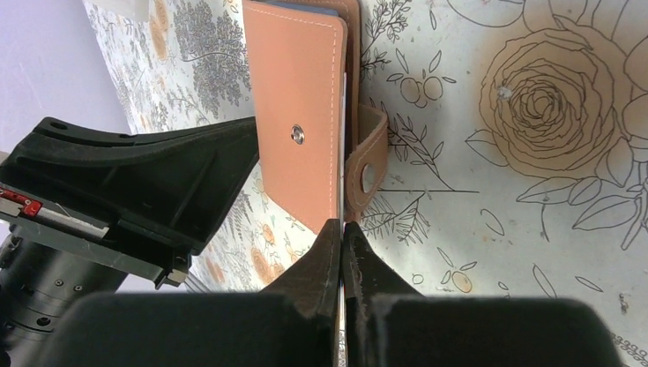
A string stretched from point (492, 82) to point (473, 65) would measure 0.8 cm.
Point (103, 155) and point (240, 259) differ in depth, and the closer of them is point (103, 155).
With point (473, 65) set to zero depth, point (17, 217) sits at 6.3 cm.
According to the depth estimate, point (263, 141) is 20.5 cm from the camera.
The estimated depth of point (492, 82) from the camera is 11.0 cm.
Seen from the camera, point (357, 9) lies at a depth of 14.1 cm.
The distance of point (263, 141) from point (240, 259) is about 22.4 cm.
